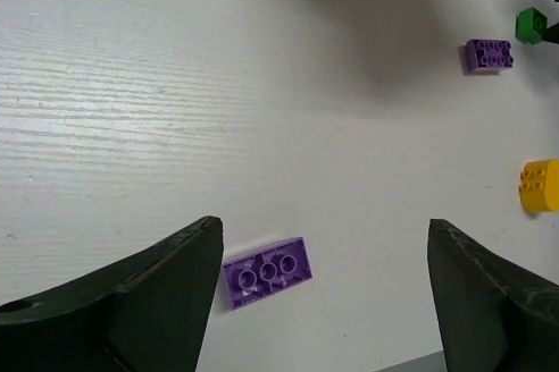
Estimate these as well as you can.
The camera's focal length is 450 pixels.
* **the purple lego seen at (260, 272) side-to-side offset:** left by 49 millimetres
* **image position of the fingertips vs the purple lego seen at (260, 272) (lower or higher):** higher
